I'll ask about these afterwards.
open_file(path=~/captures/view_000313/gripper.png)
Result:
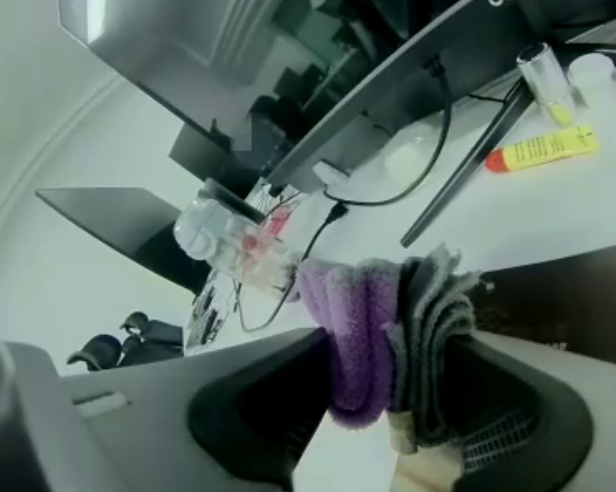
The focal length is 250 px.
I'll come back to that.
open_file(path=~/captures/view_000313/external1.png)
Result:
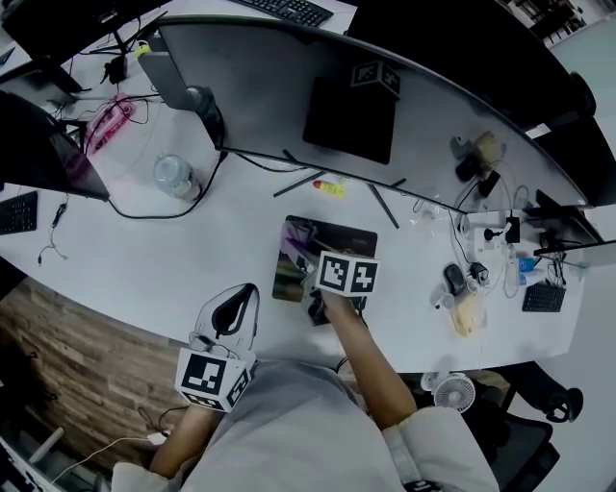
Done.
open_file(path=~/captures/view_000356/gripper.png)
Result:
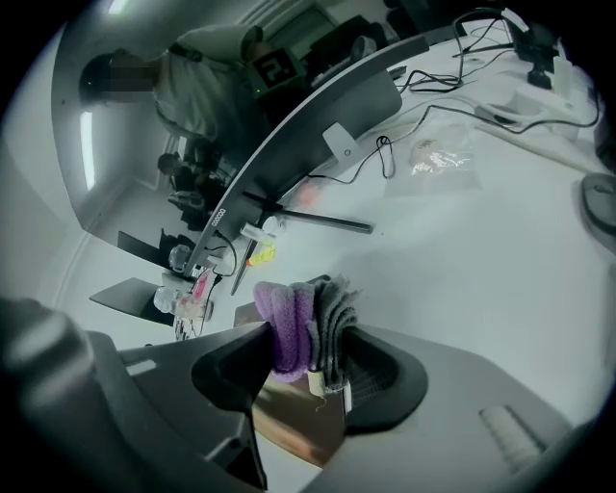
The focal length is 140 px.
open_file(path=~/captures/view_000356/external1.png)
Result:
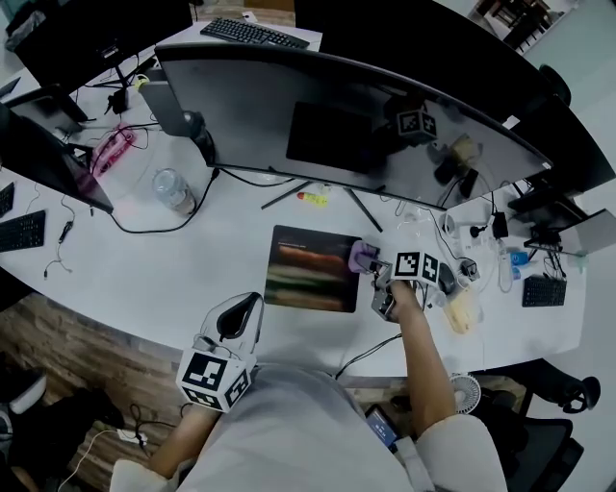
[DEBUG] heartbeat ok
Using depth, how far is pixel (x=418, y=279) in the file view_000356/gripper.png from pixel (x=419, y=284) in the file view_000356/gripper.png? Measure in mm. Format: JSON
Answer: {"value_mm": 4}
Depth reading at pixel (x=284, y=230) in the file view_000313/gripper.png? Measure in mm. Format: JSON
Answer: {"value_mm": 598}
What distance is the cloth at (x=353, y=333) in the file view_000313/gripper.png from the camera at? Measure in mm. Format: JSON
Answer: {"value_mm": 87}
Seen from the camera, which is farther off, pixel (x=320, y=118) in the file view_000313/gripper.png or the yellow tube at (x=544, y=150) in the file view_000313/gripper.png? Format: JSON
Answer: {"value": "pixel (x=320, y=118) in the file view_000313/gripper.png"}
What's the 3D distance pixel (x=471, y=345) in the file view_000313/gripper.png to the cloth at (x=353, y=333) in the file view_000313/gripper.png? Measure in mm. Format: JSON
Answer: {"value_mm": 40}
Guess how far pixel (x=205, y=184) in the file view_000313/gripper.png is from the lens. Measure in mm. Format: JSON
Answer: {"value_mm": 862}
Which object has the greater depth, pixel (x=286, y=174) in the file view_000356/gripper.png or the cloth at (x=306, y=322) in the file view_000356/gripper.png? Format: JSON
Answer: {"value": "pixel (x=286, y=174) in the file view_000356/gripper.png"}
